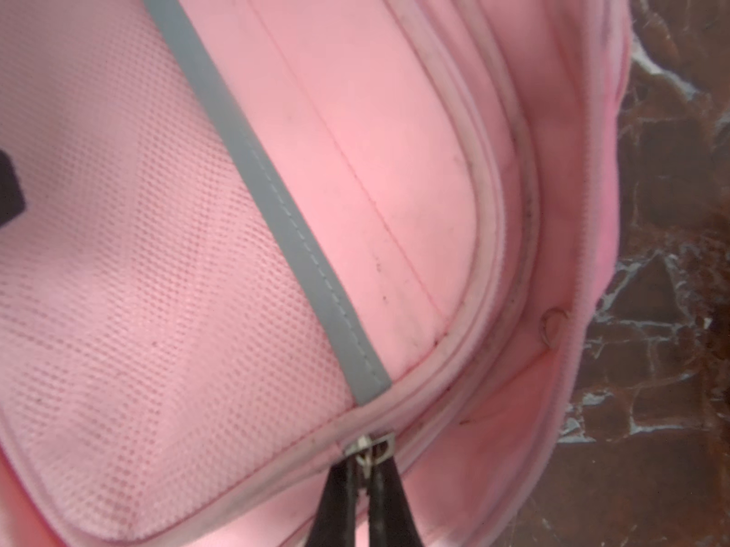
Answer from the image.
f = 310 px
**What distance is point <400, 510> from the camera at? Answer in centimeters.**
Approx. 6.5 centimetres

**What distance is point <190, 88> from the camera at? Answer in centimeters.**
Approx. 9.0 centimetres

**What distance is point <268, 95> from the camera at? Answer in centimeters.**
Approx. 8.9 centimetres

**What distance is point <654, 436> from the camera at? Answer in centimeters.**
Approx. 17.8 centimetres

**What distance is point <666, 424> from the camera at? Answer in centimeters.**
Approx. 17.9 centimetres

